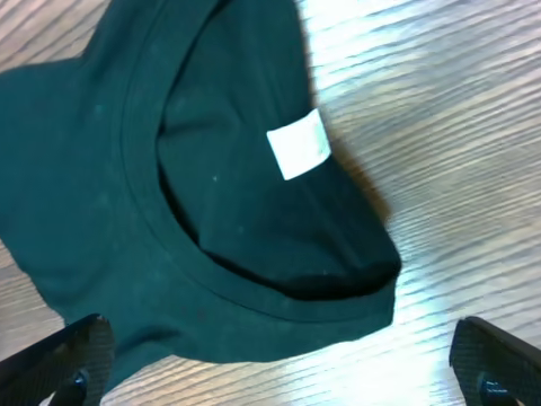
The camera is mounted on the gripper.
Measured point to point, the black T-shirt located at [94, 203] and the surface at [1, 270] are 0.117m apart.
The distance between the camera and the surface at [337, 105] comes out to 0.211m.
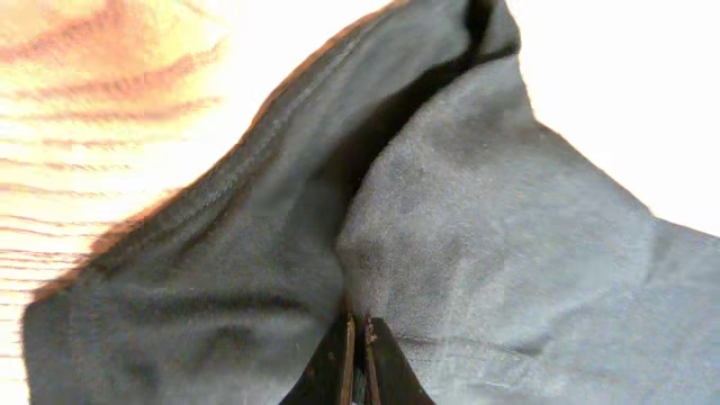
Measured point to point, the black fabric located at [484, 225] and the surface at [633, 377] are 0.180m apart.
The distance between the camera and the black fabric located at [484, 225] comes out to 0.155m.
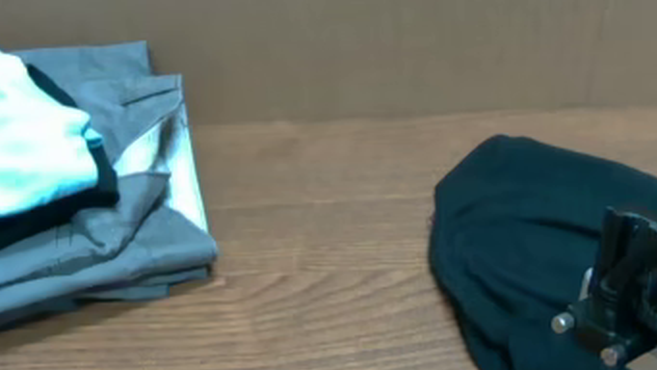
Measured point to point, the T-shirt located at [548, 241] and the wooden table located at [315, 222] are 0.163m apart.
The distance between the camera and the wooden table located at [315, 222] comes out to 0.457m.
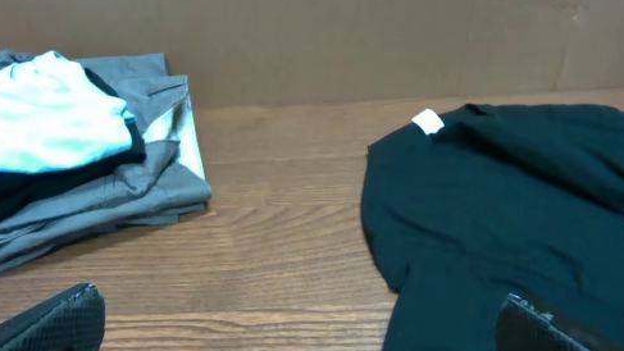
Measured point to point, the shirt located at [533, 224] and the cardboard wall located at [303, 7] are 0.370m apart.
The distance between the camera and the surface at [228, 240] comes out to 0.367m.
